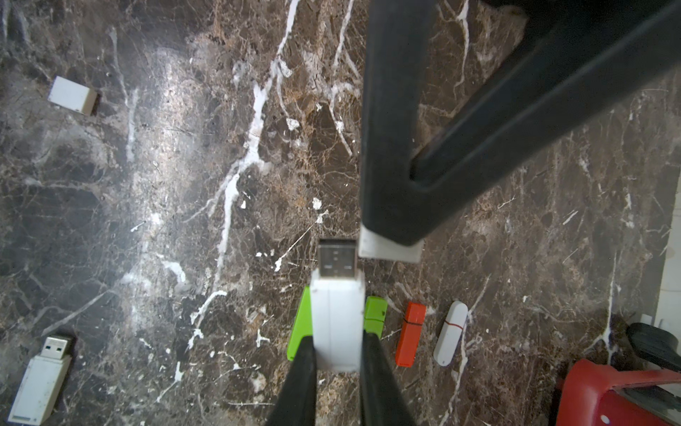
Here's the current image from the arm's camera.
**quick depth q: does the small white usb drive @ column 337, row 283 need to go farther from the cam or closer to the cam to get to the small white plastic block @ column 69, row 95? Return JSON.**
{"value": "farther"}

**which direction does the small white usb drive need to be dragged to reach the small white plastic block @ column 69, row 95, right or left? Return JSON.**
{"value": "left"}

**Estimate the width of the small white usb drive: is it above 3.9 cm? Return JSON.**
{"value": false}

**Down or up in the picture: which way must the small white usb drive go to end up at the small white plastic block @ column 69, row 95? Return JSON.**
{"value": "up"}

